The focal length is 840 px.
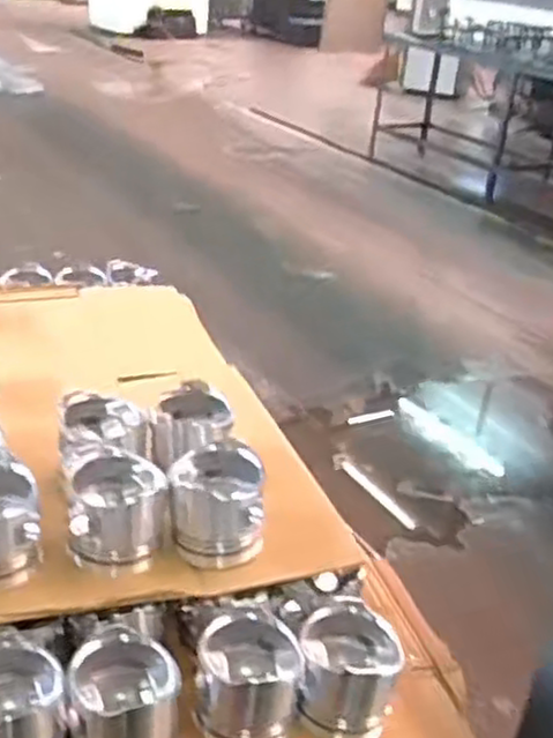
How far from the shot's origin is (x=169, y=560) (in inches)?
29.87

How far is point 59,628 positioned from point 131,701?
9.6 cm

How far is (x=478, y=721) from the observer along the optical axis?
1.786m

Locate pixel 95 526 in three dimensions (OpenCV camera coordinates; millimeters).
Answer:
(-161, 140, 714)

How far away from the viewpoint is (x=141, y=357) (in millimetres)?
1121

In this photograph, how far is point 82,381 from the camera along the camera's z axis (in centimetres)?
110.3

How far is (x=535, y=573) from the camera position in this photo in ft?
6.913

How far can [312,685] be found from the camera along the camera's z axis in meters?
0.708

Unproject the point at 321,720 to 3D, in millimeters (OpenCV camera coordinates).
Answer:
(37, 309, 719)

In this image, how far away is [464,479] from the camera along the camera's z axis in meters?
2.438

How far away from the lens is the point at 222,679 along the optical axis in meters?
0.677

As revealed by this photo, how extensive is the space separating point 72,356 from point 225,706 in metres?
0.609

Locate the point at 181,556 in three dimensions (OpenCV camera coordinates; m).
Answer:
(-0.092, 0.180, 0.777)

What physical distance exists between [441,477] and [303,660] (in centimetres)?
186.5

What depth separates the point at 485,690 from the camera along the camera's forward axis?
180.9cm
